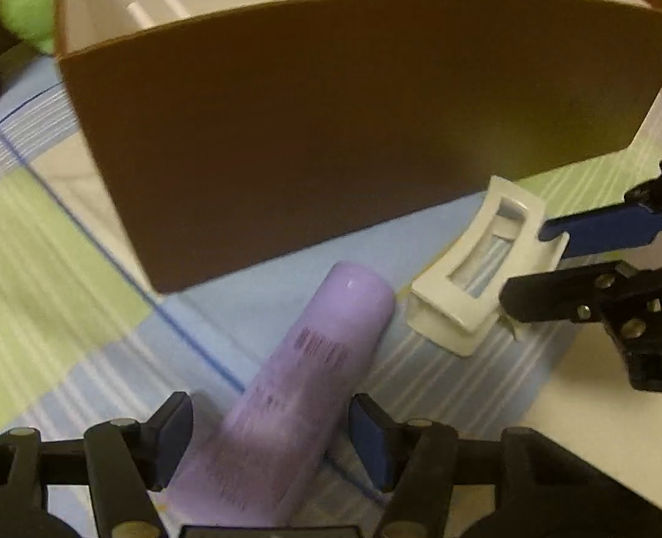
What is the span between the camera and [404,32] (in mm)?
134

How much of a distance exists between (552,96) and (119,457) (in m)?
0.229

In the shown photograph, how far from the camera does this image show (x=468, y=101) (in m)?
0.175

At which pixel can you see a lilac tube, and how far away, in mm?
(303, 386), 152 mm

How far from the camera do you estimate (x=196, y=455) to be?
15.1cm

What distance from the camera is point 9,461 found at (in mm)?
72

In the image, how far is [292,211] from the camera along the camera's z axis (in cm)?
18.6

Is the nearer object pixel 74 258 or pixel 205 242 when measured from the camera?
pixel 205 242

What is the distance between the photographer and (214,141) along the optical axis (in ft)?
0.457

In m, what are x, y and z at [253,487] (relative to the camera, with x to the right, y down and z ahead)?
(-0.025, 0.074, 0.141)

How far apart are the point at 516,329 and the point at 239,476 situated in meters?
0.132

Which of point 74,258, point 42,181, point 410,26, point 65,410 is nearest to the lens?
point 410,26

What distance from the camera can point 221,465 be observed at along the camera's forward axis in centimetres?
14.5

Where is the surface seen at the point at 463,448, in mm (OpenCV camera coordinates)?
(30, 39, 94)

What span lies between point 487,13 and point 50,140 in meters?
0.261

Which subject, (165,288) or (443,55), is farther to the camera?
(165,288)

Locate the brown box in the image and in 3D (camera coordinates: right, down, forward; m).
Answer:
(346, 146), at (0.006, -0.046, 0.168)

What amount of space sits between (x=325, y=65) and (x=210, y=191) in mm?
59

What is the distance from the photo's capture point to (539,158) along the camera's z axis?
0.797 feet
